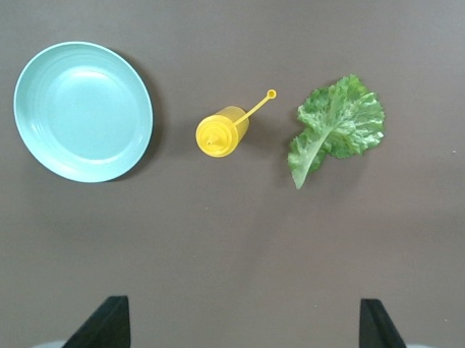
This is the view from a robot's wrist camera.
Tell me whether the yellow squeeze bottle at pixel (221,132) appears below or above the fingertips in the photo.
Above
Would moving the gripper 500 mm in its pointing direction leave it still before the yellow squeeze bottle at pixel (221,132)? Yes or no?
No
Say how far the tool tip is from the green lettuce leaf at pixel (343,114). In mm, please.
~429 mm
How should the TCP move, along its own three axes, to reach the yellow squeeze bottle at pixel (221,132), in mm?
Left: 44 mm / up: 63 mm / forward: 274 mm
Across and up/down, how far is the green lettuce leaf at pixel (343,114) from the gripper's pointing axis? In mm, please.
Right: 112 mm / up: 84 mm
